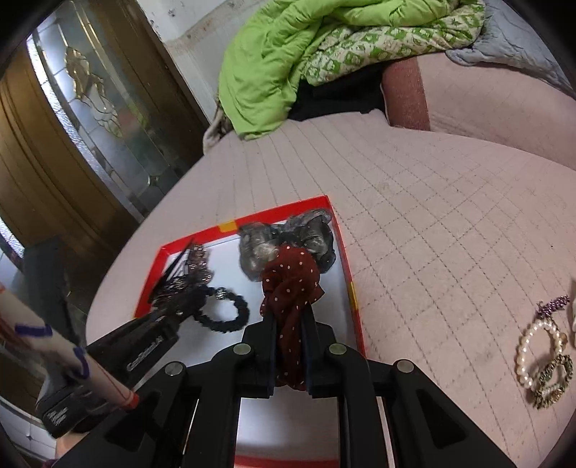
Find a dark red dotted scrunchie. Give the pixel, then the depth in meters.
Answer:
[291,284], 0.108 meters

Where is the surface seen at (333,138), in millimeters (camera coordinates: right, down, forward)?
(100, -221, 398)

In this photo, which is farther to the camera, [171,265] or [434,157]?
[434,157]

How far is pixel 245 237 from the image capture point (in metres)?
0.195

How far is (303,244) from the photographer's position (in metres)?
0.195

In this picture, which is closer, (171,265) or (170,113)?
(171,265)

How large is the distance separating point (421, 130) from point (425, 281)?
364 mm

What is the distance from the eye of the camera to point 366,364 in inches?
2.49

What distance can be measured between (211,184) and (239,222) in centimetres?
23.3

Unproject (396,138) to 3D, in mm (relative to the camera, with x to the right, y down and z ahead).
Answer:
(217, -214, 352)

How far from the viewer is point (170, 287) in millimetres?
226

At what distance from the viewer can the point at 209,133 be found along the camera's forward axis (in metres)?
0.662

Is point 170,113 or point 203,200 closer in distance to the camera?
point 203,200

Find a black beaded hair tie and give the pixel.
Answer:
(227,309)

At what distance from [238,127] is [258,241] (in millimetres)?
476

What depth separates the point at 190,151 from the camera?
36.00 inches

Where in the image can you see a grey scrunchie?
(288, 238)

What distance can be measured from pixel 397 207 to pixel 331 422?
0.782ft

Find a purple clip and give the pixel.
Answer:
(552,305)

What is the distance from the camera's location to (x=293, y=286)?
108 millimetres

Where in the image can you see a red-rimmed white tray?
[350, 300]

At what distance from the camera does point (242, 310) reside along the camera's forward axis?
21.6cm
